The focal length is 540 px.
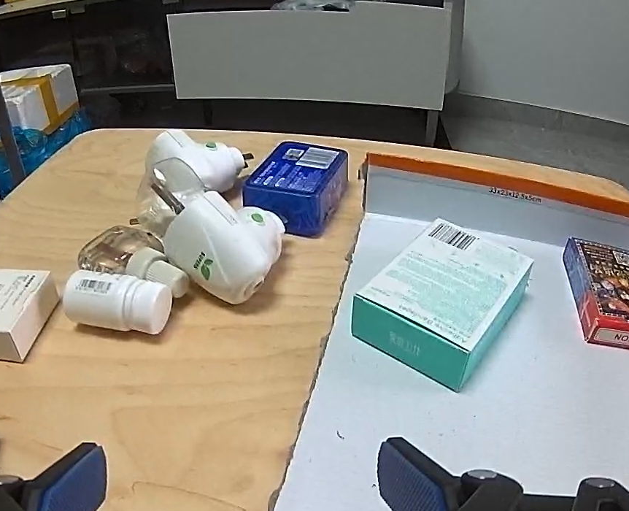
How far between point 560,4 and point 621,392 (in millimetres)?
1457

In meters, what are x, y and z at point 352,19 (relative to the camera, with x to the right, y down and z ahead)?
(0.090, -0.486, 1.047)

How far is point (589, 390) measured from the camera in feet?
0.892

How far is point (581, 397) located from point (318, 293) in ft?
0.557

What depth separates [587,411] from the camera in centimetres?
26.0

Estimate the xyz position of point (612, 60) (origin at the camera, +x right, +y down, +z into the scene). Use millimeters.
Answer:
(923, -613, 1411)

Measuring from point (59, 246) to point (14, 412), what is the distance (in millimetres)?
157

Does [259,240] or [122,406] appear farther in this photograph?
[259,240]

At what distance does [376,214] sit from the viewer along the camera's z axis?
404 millimetres

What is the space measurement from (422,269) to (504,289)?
0.048 m

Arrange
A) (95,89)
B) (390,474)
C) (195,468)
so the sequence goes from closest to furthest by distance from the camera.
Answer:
(390,474) → (195,468) → (95,89)

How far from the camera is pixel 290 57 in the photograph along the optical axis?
1.108m

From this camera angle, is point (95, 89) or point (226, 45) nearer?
point (226, 45)

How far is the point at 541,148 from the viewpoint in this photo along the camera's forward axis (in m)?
1.467

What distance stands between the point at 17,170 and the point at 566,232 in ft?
2.263

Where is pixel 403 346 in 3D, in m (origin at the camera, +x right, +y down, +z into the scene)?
(0.047, 0.046, 0.279)

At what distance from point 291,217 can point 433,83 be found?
85.9 cm

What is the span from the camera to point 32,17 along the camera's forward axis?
1.191m

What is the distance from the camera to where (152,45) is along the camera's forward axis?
4.128 feet

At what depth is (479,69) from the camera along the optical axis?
1534 mm

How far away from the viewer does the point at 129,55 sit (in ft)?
4.210

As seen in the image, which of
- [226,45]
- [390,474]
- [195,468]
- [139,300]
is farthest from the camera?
[226,45]

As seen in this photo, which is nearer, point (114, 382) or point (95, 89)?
point (114, 382)
